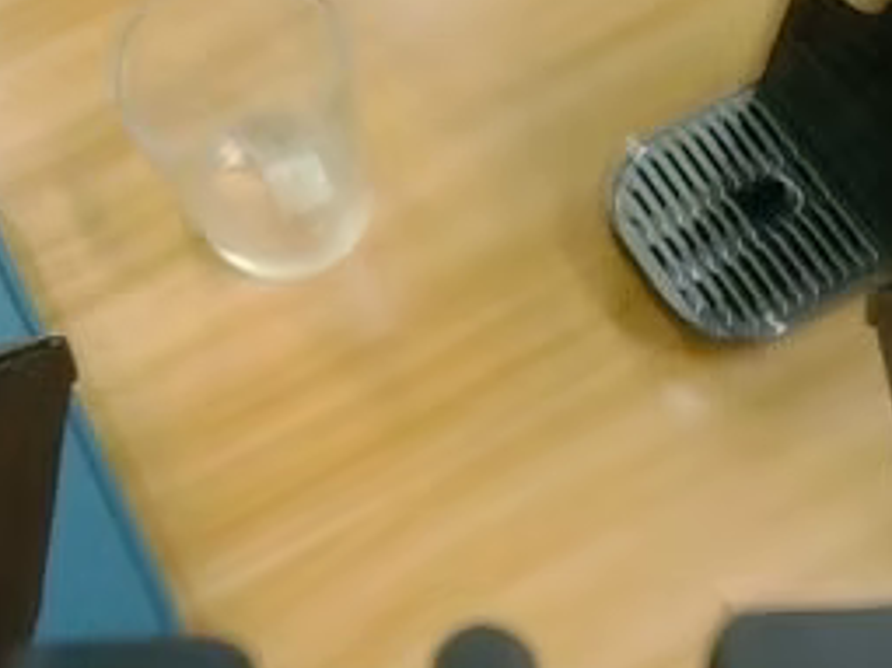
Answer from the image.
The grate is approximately 72 millimeters in width.
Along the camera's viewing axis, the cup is 393 millimeters out.
